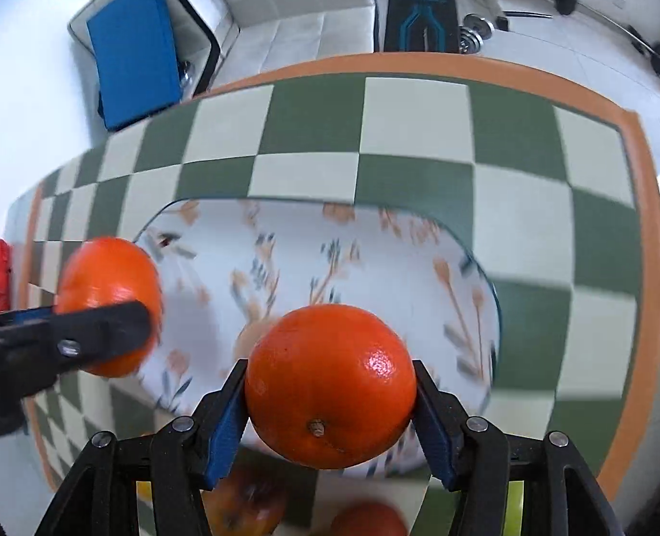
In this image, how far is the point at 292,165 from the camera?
232 millimetres

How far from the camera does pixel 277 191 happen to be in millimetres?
232

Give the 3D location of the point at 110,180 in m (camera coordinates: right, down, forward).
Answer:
(-0.284, -0.120, 0.297)

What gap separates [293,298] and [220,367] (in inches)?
3.33

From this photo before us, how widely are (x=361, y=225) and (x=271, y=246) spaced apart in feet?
0.228

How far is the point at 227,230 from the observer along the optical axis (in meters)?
0.225

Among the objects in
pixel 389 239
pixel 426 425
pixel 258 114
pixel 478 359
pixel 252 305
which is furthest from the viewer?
pixel 258 114

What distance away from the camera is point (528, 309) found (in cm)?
17.8

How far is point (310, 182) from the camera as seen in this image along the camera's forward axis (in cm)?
22.6

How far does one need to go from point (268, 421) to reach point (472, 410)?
6.38 inches

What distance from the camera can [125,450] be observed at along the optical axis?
0.057 m

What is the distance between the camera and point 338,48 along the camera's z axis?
0.580 metres

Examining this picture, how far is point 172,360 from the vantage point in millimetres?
220

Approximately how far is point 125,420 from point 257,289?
251 mm

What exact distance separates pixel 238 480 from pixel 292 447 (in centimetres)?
13.3

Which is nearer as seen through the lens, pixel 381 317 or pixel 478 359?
pixel 478 359

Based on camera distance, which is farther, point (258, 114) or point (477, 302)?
point (258, 114)

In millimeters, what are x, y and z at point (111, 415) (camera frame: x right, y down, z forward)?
(-277, 180, 262)

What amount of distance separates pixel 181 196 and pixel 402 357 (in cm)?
25.7

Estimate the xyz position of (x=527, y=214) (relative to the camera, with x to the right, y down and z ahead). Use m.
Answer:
(0.148, -0.043, 0.184)

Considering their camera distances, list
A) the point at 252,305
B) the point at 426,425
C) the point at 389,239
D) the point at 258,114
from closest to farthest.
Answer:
the point at 426,425 → the point at 389,239 → the point at 252,305 → the point at 258,114

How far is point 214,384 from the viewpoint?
210 millimetres

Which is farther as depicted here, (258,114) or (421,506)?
(258,114)
